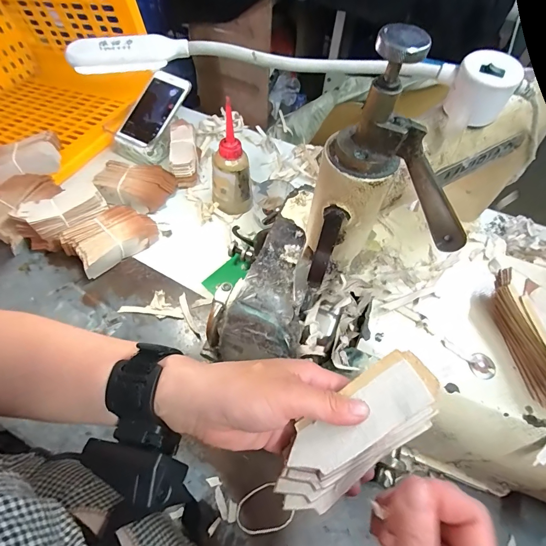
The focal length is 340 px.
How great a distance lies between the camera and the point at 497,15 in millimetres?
1128

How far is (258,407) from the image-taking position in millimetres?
205

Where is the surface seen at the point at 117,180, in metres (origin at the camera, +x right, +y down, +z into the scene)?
(-0.246, -0.146, 0.537)

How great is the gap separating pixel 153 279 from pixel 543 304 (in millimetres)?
464

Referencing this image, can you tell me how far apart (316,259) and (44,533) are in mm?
225

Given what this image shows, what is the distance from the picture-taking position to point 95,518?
0.25 meters

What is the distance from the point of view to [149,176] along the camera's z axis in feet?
1.80

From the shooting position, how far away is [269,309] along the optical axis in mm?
337

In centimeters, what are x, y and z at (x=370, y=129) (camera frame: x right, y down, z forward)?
(5.5, -8.1, 19.1)

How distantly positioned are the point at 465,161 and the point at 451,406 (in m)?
0.21

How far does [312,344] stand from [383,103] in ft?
0.69

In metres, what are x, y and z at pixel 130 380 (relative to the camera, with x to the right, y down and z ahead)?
(-0.093, 0.070, 0.222)

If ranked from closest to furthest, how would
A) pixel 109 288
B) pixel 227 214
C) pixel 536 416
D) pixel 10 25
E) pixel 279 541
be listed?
pixel 536 416 < pixel 279 541 < pixel 109 288 < pixel 227 214 < pixel 10 25

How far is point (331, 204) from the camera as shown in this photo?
8.84 inches

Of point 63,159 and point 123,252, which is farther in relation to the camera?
point 63,159

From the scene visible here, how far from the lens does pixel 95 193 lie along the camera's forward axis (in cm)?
49.2

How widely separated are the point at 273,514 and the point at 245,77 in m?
1.85

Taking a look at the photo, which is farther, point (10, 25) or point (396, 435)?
point (10, 25)

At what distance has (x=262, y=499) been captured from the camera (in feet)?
1.21

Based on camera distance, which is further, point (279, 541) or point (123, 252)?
point (123, 252)

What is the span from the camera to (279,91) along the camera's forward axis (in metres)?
1.70

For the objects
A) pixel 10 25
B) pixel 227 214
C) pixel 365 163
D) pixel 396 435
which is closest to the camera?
pixel 365 163

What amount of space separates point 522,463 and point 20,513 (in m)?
0.38
